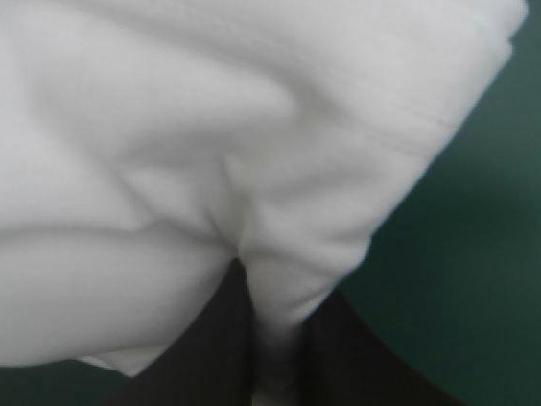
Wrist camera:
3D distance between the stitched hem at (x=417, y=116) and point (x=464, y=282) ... 6.3 cm
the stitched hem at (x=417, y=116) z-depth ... 8.1 cm
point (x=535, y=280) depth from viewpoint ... 12.4 cm
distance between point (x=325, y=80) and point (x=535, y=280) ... 8.2 cm
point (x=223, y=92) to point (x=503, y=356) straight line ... 10.4 cm
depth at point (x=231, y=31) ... 8.8 cm
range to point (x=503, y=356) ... 13.3 cm
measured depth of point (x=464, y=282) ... 12.7 cm
